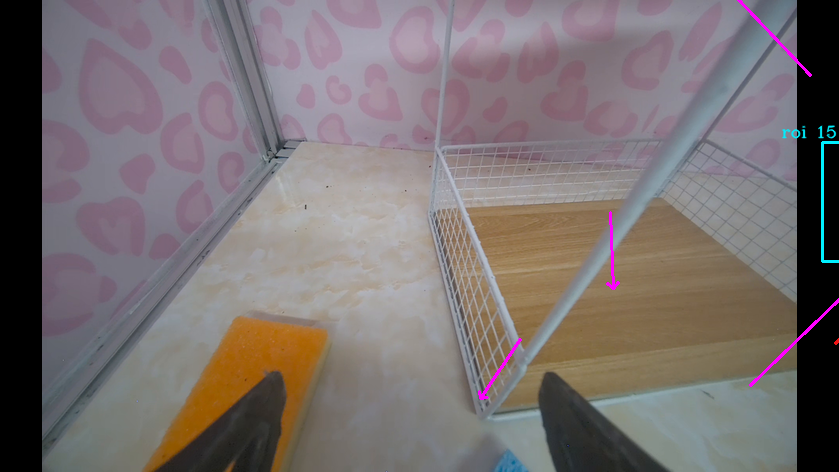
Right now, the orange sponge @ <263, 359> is 13 cm from the gripper tips.
